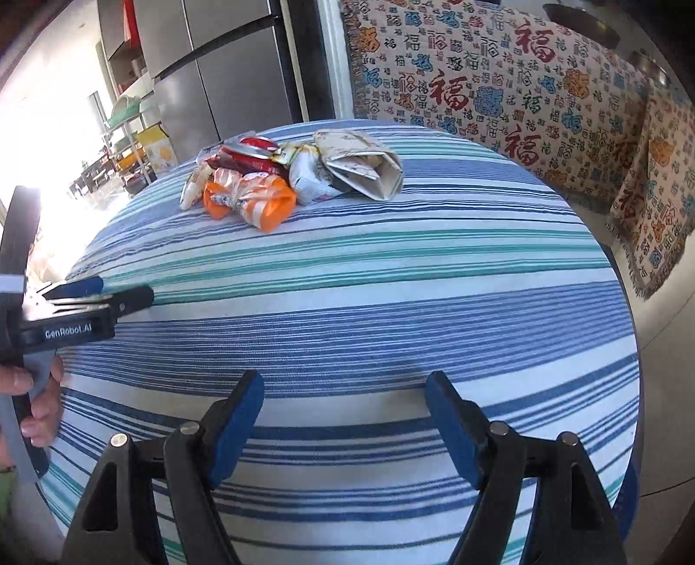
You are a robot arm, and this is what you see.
Input: I want to know how far pixel column 225, row 502 is from the camera. (in inches)
Output: Approximately 3.2 inches
Input: Looking at this photo, is pixel column 172, row 195 or the folded beige packet at column 365, row 165 farther from where the picture was taken?
Output: Pixel column 172, row 195
Input: the depth at the orange wrapper at column 252, row 200 in inches?
Output: Approximately 7.5 inches
Input: What's the distance to pixel column 177, row 383 from the camera position in inches?
Output: Approximately 4.8 inches
Input: What is the distance between the folded beige packet at column 365, row 165 and the orange wrapper at column 252, row 200, measured point to point in inches?
Output: Approximately 3.6 inches
Input: what is the distance from camera to pixel column 536, row 138 minus the distance to pixel column 506, row 372
(in inches)
Output: Approximately 17.2 inches
